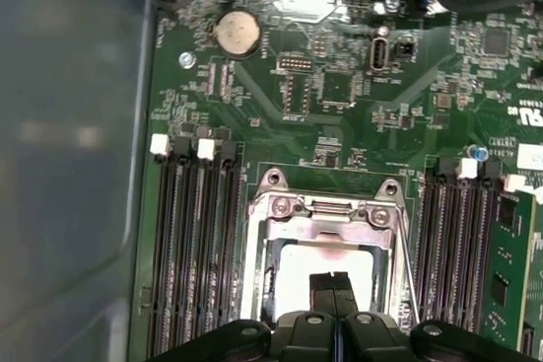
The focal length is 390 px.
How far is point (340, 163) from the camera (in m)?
0.187
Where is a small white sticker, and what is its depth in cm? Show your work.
Location: (530, 156)
Opposite edges: (530, 168), (532, 144)
Size in pixels = √((532 - 530)² + (168 - 144)²) = 24 px
Actual size ≈ 1.2 cm
Distance = focal length · actual size / size in pixels = 390 · 1.2 / 24 = 19.5 cm
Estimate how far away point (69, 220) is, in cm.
13.5
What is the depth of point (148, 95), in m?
0.186
